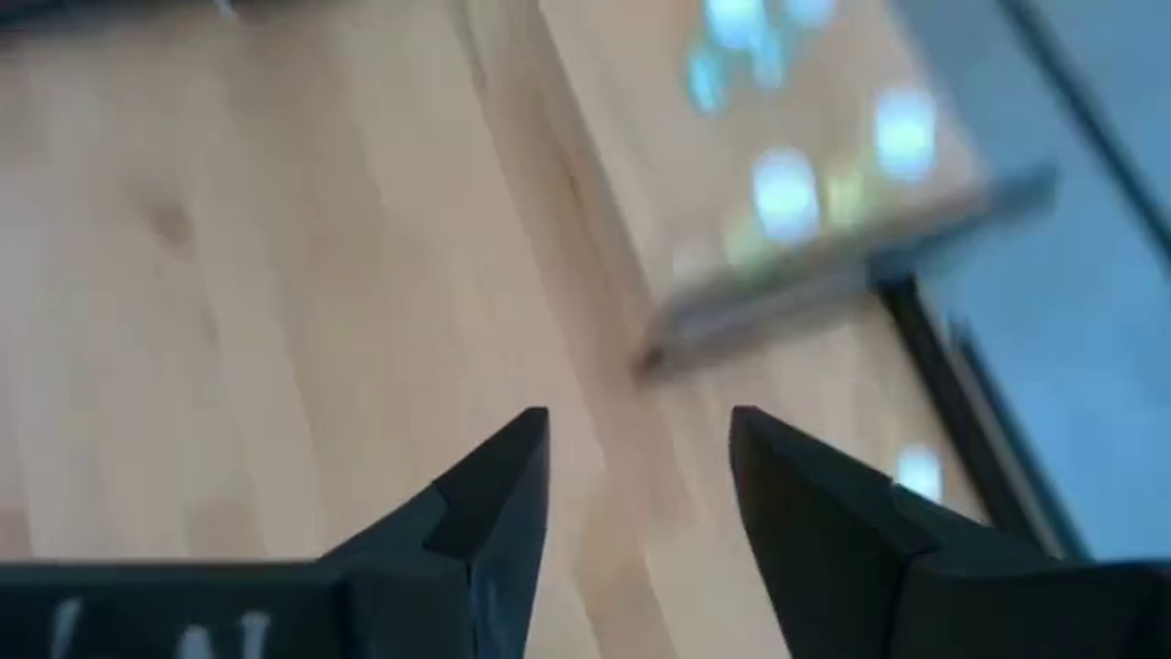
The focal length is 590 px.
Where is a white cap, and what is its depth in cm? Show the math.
Location: (787, 209)
Edges: (754, 198), (816, 195)
Span in the image = sqrt((816 - 754)^2 + (198 - 195)^2) = 62 px
True span ≈ 2.7 cm
Depth = focal length * true span / span in the image = 590 * 2.7 / 62 = 25.7 cm
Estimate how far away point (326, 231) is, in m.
0.454
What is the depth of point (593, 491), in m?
0.419
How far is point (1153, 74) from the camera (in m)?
1.435
